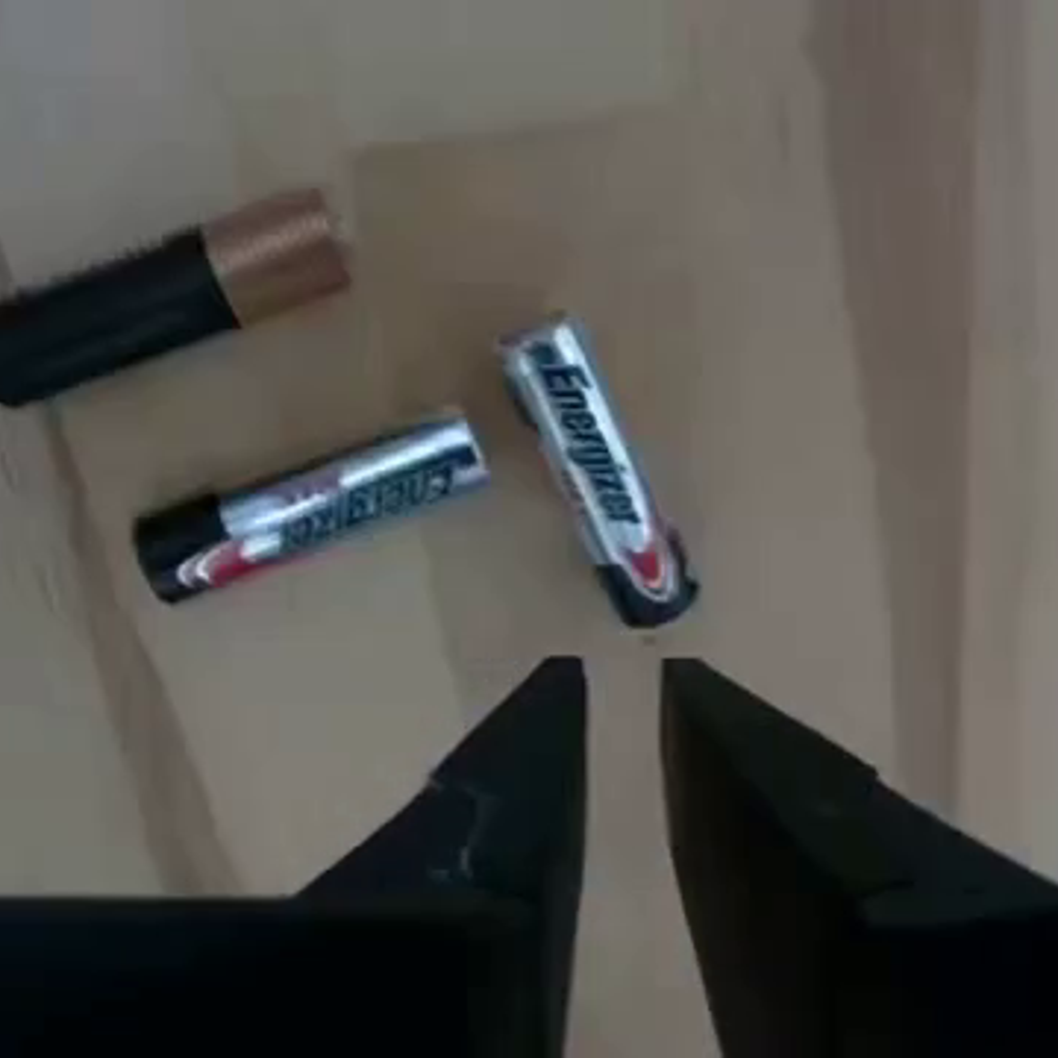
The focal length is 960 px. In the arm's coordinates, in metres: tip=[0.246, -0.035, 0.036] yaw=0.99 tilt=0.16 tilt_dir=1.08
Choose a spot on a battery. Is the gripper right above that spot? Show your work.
Battery: at (556, 383)
Spot straight below the gripper: (542, 553)
Error right in the picture: about 0.000 m
Error up in the picture: about 0.029 m
Picture right, in the arm's axes = (cos(yaw), sin(yaw)) = (cos(0.99), sin(0.99)) = (0.549, 0.836)
Picture up, in the arm's axes = (-sin(yaw), cos(yaw)) = (-0.836, 0.549)
Move = error right * picture right + error up * picture up = 0.000 * (0.549, 0.836) + 0.029 * (-0.836, 0.549) = (-0.024, 0.016) m
Target = tip + move = (0.246, -0.035) + (-0.024, 0.016) = (0.222, -0.019) m
Distance to move = sqrt((-0.024)^2 + 0.016^2) = 0.029 m
Lined up (within 0.02 m)? 0.029 >= 0.02, so no
